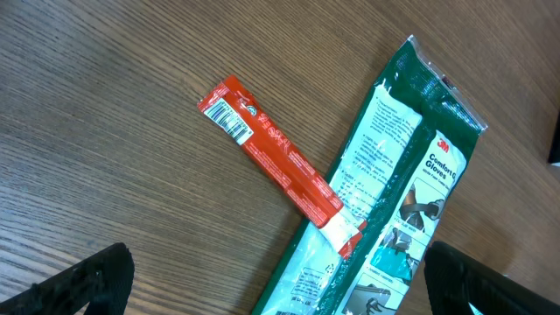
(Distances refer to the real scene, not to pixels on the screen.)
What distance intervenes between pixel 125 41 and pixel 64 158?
78 millimetres

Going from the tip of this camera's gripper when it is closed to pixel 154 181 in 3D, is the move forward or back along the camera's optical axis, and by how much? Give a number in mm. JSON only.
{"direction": "forward", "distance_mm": 89}

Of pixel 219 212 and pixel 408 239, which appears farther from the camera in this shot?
pixel 408 239

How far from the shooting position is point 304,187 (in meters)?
0.21

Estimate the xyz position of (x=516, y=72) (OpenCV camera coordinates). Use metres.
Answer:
(0.255, -0.093, 0.304)

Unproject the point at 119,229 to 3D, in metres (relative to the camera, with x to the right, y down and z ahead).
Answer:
(-0.103, 0.046, 0.180)

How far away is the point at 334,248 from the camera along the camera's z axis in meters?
0.22

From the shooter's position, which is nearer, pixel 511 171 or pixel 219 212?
pixel 219 212

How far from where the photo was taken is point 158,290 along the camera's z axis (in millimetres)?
193

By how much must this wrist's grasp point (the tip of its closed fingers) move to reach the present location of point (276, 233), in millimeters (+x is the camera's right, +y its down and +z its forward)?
(-2, 24, 124)

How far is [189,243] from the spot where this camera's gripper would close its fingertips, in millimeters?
122

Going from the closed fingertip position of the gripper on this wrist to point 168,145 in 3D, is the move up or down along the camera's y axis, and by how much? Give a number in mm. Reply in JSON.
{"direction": "up", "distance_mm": 42}

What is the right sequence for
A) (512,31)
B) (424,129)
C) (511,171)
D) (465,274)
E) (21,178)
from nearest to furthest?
(465,274) < (21,178) < (424,129) < (512,31) < (511,171)

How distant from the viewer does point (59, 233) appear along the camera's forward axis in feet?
0.55

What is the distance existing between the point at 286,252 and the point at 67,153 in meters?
0.16

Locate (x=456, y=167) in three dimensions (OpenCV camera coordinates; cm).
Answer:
(16.2, 0.9, 26.2)

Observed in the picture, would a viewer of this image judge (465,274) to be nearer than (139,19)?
Yes

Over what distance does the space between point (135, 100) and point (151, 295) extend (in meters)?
0.13

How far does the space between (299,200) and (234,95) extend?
0.289ft

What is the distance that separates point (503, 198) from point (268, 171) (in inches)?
11.35

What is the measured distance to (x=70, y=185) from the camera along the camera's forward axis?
0.550ft

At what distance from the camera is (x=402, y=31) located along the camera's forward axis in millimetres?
243

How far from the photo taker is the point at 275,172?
201mm

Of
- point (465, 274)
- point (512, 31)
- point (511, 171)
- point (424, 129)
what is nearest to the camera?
point (465, 274)

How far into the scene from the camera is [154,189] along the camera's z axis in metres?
0.18

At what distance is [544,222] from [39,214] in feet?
1.67

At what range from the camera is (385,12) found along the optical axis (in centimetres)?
23.5
